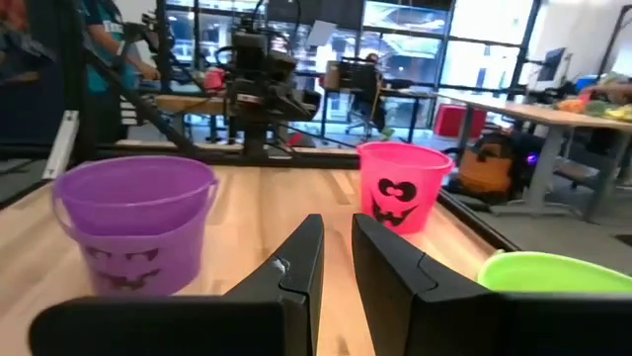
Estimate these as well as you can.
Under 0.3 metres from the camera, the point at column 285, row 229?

No.

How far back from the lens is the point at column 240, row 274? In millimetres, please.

Approximately 377 millimetres.

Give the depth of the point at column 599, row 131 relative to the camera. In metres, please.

It's 2.719 metres away.

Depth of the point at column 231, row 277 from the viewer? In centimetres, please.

Around 37.0 centimetres.

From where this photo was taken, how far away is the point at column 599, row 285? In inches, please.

9.3 inches from the camera.

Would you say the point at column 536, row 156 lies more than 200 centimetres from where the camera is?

Yes.

